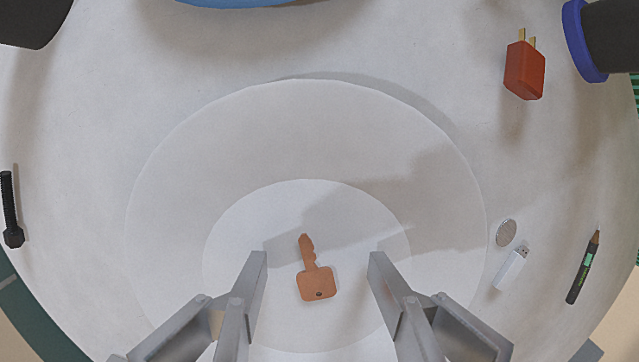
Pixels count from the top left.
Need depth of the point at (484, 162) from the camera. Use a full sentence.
The depth of the point at (484, 162) is 153 millimeters.
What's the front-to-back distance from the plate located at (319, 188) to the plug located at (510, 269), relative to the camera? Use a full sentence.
The depth gap between the plate located at (319, 188) and the farther plug located at (510, 269) is 22 millimeters.
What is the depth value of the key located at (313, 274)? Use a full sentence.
The z-distance from the camera to the key located at (313, 274) is 152 millimeters.
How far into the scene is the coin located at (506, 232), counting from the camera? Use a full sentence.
The camera sees the coin located at (506, 232) at a depth of 165 millimeters.
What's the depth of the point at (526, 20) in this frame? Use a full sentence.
The distance between the lens and the point at (526, 20) is 132 millimeters.
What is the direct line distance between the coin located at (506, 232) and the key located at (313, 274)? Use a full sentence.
distance from the coin located at (506, 232) to the key located at (313, 274) is roughly 155 millimeters
